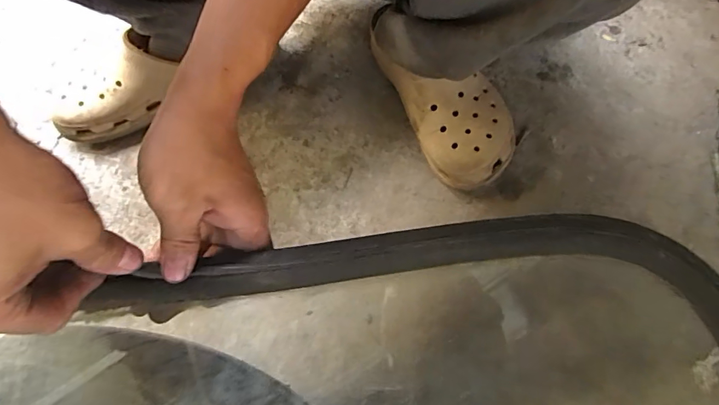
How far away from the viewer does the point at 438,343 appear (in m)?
0.428

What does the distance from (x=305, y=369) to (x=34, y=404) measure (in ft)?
0.643

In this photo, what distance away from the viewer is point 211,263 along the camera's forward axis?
0.264 meters

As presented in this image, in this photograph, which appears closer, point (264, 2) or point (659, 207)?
point (264, 2)

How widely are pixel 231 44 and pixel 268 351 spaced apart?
0.273 meters

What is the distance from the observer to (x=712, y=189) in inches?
17.15

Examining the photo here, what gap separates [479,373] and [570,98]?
1.081ft

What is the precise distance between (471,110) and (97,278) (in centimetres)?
35.2

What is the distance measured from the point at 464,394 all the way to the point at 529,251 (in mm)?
223

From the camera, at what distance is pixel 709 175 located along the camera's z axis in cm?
44.3

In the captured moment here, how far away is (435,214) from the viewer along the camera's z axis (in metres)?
0.457

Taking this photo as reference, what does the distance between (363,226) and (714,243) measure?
0.357 metres

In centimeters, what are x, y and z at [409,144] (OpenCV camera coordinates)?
(5.8, -6.7, 49.1)

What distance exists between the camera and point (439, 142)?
44.1 centimetres

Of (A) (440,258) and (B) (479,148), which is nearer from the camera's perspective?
(A) (440,258)

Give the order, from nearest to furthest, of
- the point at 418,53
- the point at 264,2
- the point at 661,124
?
the point at 264,2
the point at 418,53
the point at 661,124

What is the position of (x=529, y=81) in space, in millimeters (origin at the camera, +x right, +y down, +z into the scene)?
(213, -151, 519)

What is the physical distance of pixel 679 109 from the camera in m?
0.478

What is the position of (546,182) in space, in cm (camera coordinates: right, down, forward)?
(20.8, -2.2, 46.4)

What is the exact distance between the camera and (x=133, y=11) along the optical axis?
1.387 ft

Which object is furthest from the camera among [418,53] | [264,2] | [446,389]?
[446,389]

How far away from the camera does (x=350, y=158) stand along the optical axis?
49.4cm

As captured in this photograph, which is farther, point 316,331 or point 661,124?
point 661,124
